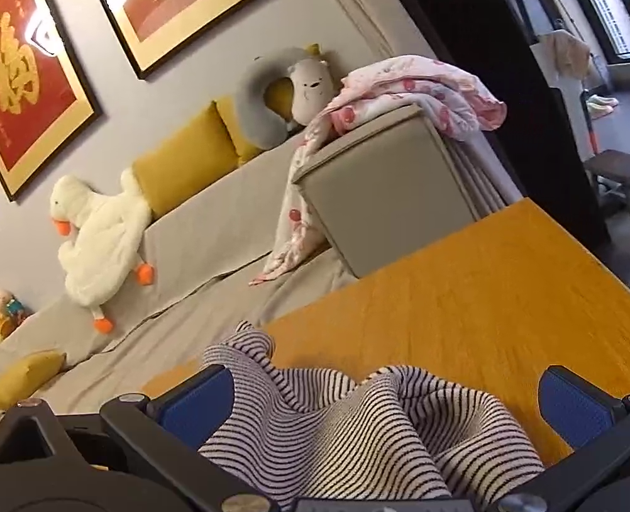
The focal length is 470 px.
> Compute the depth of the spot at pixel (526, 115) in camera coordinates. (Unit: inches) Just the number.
43.5
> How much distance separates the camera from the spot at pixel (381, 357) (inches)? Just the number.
12.5
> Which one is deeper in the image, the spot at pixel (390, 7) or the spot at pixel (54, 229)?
spot at pixel (54, 229)
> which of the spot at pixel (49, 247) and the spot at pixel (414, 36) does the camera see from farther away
spot at pixel (49, 247)
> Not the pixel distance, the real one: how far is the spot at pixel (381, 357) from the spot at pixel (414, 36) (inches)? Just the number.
37.2
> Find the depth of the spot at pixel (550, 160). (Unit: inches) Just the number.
44.8
